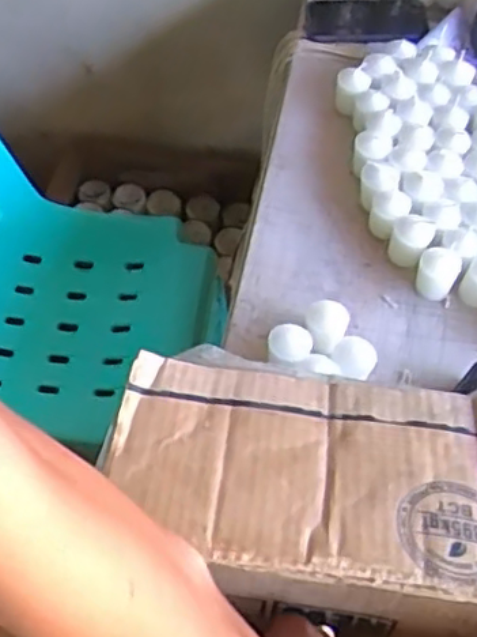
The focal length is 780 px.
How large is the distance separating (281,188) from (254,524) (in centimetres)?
57.7

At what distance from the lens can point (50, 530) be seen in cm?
24.6

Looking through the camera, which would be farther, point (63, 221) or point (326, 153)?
point (63, 221)

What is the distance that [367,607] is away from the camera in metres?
0.477

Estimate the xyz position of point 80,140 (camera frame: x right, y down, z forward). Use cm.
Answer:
(-32.6, -36.6, 157.8)

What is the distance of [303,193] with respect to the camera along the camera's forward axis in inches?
34.26

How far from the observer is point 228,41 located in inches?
50.83

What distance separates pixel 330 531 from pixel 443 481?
0.206 feet

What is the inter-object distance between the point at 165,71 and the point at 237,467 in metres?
1.155

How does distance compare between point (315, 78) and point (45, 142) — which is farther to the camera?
point (45, 142)

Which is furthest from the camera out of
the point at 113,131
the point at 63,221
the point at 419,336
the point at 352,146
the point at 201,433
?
the point at 113,131

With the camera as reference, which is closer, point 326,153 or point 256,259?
point 256,259

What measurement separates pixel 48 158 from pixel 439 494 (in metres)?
1.419

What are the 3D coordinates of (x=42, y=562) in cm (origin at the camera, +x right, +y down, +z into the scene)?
(-6.2, 7.7, 24.3)

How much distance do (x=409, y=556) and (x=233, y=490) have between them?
0.082 metres

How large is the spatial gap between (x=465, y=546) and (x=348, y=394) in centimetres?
9.7

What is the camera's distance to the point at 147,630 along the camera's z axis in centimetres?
27.5

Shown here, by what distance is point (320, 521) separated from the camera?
354 millimetres

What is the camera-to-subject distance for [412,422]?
1.309ft

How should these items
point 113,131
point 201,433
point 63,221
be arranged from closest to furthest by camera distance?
point 201,433 → point 63,221 → point 113,131

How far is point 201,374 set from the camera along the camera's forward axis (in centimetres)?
41.6

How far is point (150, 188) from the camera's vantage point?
5.370 feet

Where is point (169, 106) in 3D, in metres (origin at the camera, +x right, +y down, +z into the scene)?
(-0.133, -0.402, 1.464)
